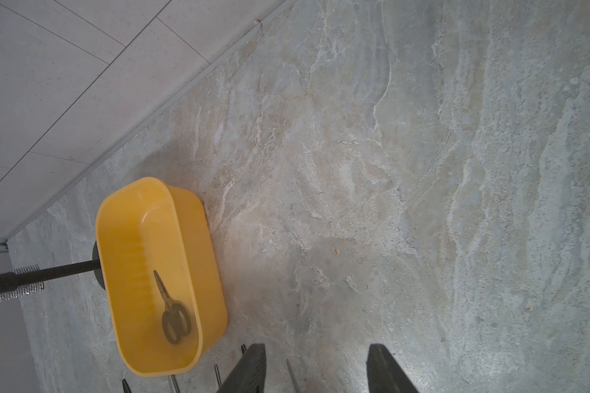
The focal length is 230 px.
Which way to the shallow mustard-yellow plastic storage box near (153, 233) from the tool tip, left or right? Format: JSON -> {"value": "left"}
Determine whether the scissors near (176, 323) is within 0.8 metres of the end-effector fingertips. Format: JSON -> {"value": true}
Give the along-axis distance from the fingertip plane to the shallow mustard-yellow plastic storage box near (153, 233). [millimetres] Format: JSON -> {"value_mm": 289}
